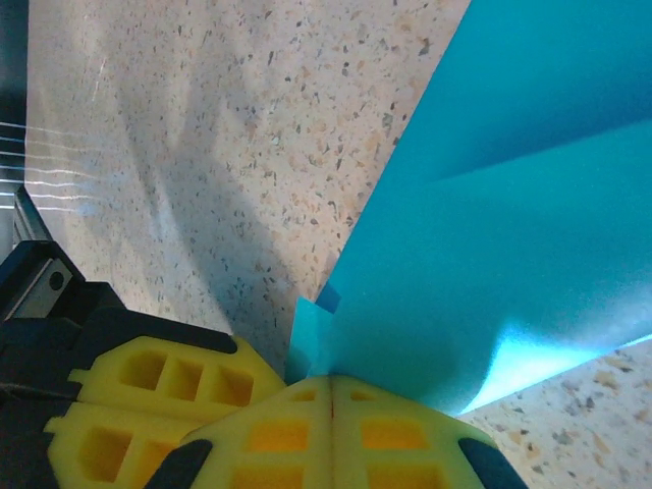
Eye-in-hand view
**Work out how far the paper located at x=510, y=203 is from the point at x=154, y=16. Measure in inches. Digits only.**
8.0

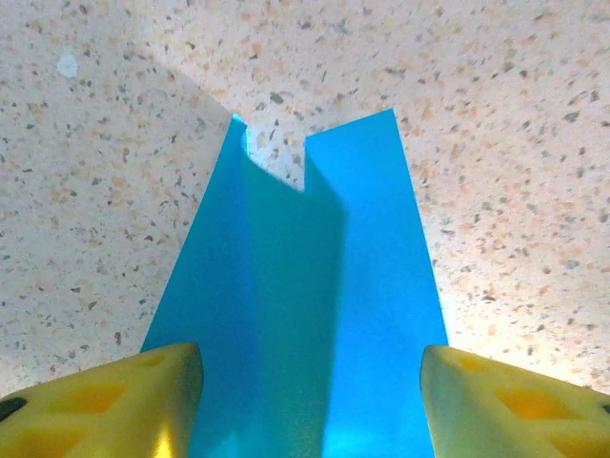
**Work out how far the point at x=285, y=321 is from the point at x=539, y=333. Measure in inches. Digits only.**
3.3

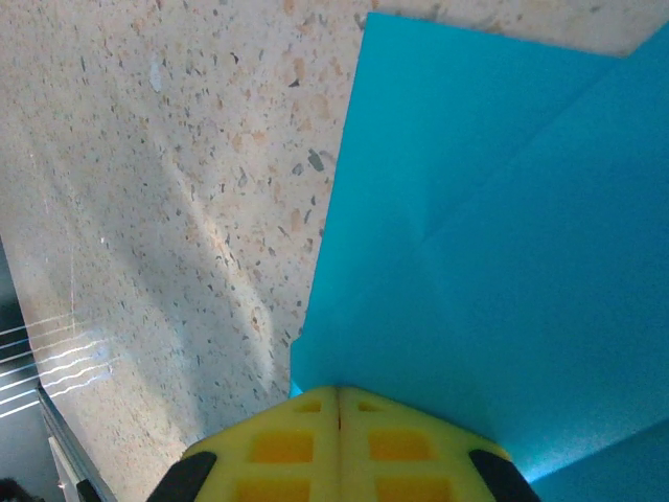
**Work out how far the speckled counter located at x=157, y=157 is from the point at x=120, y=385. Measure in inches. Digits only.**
6.4

